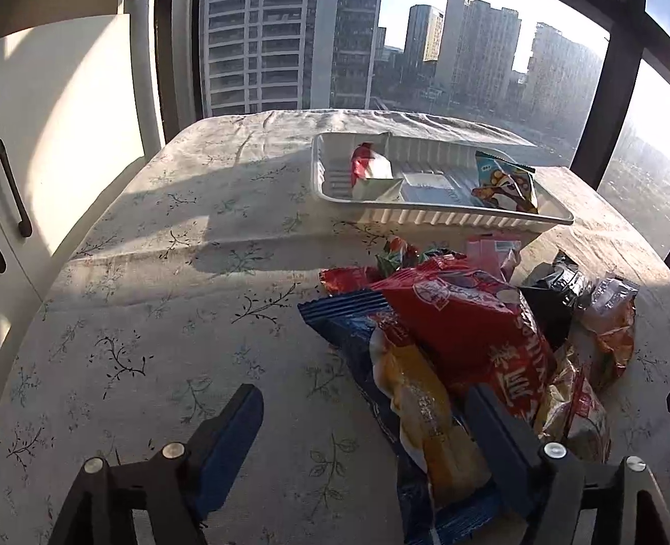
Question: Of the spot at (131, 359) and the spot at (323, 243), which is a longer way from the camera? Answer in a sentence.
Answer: Given the spot at (131, 359) and the spot at (323, 243), the farther one from the lens is the spot at (323, 243).

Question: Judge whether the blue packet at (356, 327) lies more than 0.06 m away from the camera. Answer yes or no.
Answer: Yes.

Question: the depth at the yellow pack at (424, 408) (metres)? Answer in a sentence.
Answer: The photo places the yellow pack at (424, 408) at a depth of 0.106 m.

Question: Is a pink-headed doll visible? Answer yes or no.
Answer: No.

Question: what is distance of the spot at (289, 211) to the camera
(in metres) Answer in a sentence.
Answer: From the viewpoint of this photo, the spot at (289, 211) is 0.266 m away.

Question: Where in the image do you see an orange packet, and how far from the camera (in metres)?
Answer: (613, 327), 0.158 m

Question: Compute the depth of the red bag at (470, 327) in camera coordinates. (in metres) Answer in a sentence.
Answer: From the look of it, the red bag at (470, 327) is 0.122 m from the camera.

